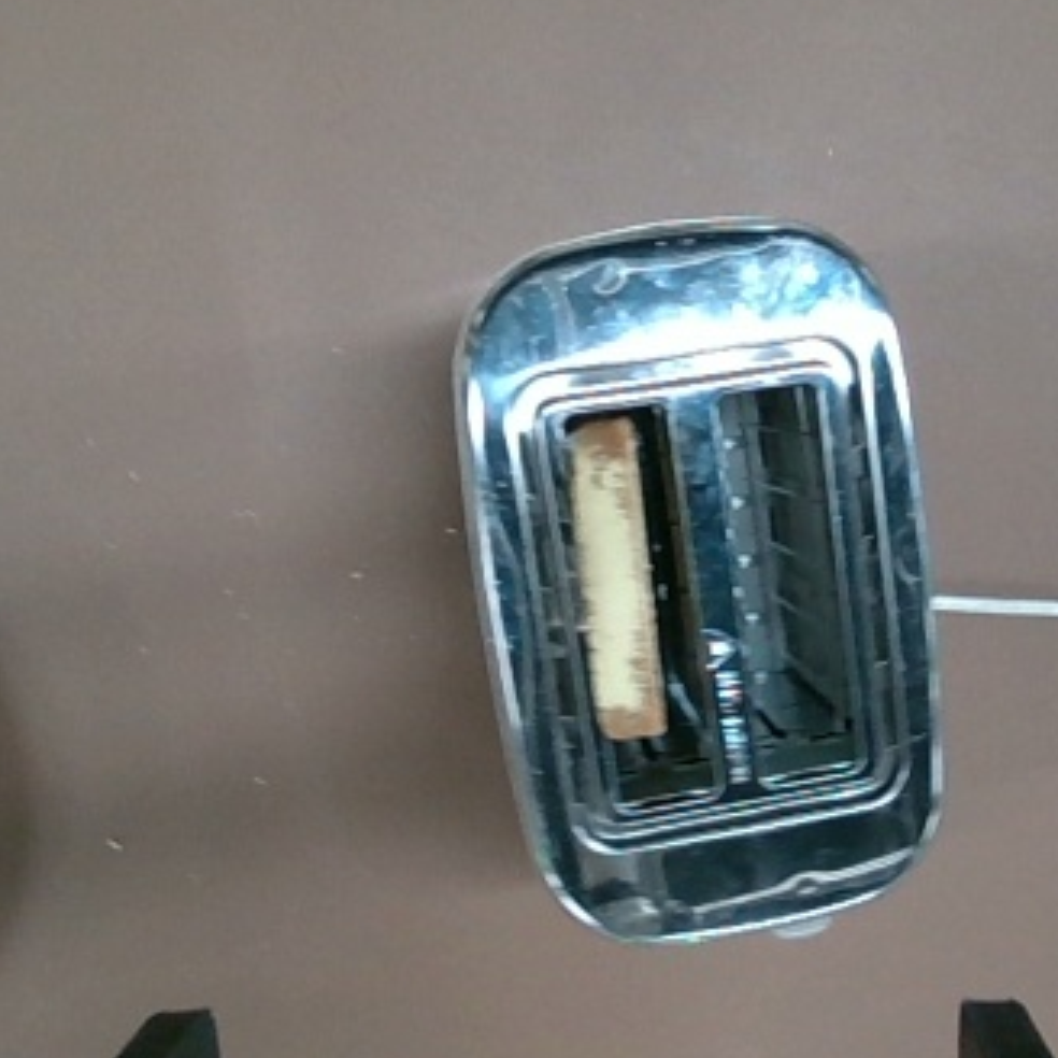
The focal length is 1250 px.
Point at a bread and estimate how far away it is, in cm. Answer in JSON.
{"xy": [614, 620], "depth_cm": 42.6}
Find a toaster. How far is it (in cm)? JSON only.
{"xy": [701, 582], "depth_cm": 42.5}
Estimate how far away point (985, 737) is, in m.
0.637
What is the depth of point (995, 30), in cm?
58.7
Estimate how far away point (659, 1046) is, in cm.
63.8
